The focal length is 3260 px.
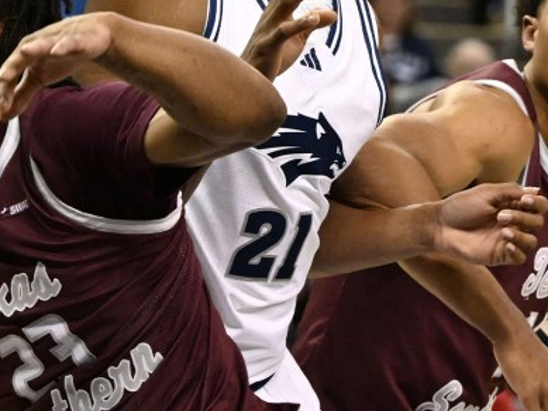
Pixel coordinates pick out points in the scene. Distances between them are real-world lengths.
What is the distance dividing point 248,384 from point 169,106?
51.2 inches

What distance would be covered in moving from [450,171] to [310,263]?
361 mm

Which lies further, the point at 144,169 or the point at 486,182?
the point at 486,182

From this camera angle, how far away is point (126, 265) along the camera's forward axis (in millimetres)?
5950

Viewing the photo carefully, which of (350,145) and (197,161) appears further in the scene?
(350,145)

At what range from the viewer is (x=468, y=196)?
626cm

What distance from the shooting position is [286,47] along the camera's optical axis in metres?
6.04

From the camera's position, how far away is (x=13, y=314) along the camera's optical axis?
600 centimetres

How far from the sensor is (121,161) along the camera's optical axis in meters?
5.58

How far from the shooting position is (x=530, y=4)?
8.04 m

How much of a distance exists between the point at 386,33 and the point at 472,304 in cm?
1170

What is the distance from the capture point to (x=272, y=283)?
6855mm

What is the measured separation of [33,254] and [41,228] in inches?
2.0

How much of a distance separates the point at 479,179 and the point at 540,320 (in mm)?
756

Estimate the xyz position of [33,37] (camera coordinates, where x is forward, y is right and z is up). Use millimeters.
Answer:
(5092, -376, 263)

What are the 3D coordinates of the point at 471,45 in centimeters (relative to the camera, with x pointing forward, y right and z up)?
(1763, 106, 86)

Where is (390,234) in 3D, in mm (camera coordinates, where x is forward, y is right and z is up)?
(6660, 238, -59)

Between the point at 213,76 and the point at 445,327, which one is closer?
the point at 213,76

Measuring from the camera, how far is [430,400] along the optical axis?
748cm

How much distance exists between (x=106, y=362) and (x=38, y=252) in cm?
25

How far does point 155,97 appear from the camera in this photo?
17.6 feet
